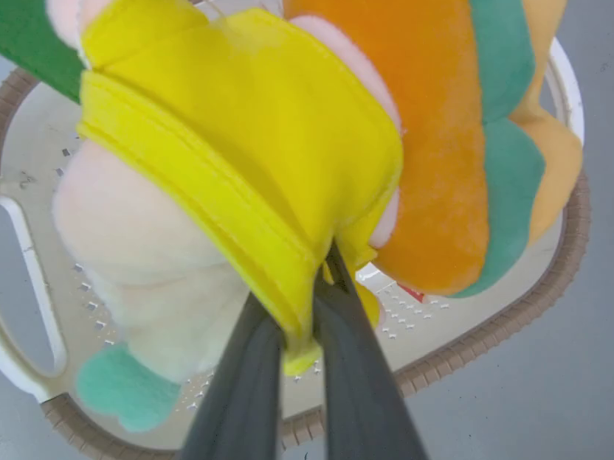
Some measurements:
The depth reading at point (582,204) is 7 inches.
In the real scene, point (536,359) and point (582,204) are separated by 8 inches, point to point.
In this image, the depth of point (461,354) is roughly 7 inches.
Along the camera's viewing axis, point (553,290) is 7 inches out.
